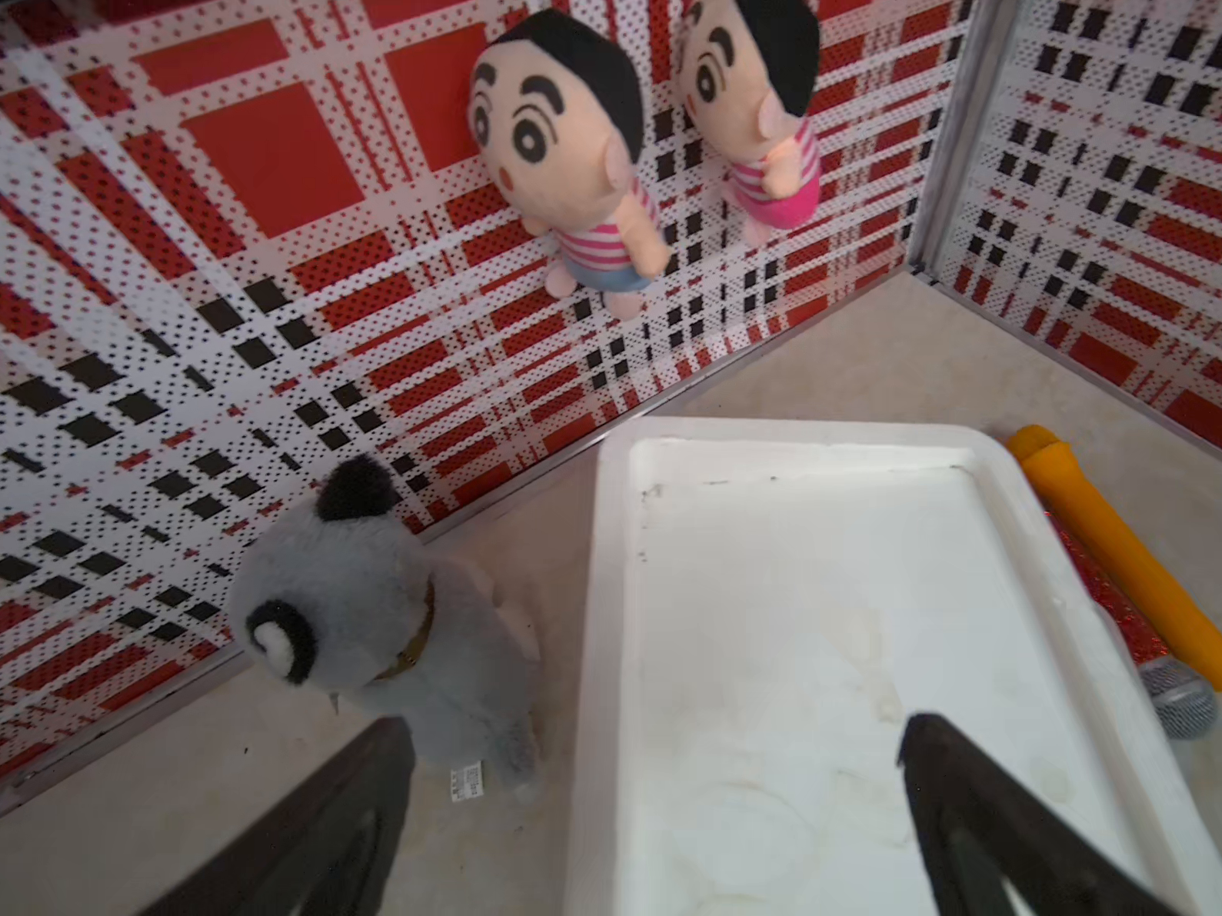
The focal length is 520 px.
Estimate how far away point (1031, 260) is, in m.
0.659
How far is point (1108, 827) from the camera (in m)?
0.174
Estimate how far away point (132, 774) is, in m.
0.452
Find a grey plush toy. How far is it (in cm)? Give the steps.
Position in the image: (373, 622)
Opposite edges: (278, 520), (531, 785)
Size in the image = √((531 - 278)² + (785 - 520)²) = 366 px
Actual size ≈ 24.5 cm
Distance from the camera = focal length · actual size / size in the image = 520 · 24.5 / 366 = 34.8 cm
